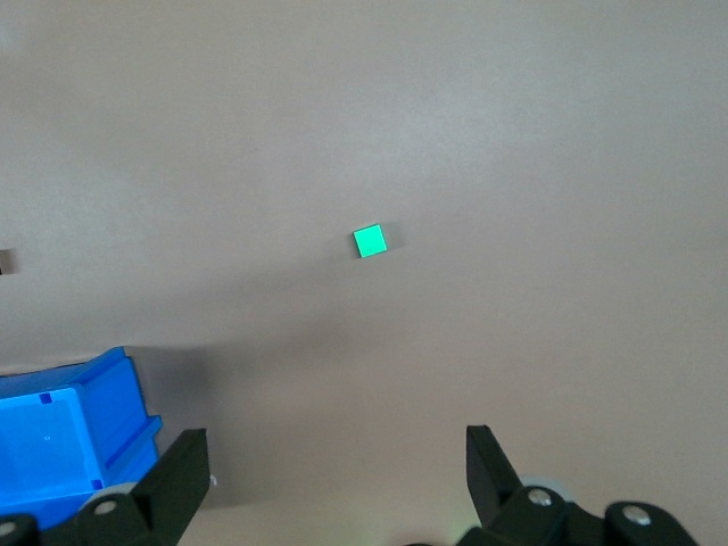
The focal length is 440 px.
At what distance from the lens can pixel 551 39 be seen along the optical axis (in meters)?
0.55

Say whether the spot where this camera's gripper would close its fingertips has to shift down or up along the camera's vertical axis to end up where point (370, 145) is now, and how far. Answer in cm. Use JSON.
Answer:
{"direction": "up", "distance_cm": 23.1}

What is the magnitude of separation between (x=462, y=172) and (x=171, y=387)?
524 mm

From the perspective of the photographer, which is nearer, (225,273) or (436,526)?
(225,273)

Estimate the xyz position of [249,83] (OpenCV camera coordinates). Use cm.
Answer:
(-15.2, -24.8, 56.8)

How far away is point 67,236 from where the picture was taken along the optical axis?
613 mm

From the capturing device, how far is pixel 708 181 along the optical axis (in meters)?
0.58

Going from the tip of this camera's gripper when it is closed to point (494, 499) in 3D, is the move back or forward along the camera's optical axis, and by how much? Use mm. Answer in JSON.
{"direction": "back", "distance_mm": 48}

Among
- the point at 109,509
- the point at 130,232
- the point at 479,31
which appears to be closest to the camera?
the point at 109,509

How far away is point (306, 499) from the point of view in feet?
2.26

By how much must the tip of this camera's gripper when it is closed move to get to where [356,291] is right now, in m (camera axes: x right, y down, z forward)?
(-0.004, -0.036, 0.458)

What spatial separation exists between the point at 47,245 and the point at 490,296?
63.0 cm

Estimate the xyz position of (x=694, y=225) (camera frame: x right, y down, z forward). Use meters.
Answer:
(0.446, -0.067, 0.594)

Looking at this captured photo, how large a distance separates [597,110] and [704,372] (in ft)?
1.34

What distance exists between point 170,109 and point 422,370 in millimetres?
498

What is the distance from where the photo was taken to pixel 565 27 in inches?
21.58

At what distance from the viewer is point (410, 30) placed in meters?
0.55

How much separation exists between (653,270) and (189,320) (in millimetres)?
660

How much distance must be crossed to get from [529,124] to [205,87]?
426 mm

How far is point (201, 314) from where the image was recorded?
0.63 metres

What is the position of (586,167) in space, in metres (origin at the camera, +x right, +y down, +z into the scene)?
(0.292, -0.142, 0.582)

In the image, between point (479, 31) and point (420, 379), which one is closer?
point (479, 31)

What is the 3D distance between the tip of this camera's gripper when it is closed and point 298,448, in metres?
0.56

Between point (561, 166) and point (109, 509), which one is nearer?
point (109, 509)

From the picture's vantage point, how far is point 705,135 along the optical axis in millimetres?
570

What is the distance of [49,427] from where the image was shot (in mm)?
655

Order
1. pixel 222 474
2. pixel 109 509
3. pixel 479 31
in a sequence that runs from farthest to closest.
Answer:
pixel 222 474 → pixel 479 31 → pixel 109 509
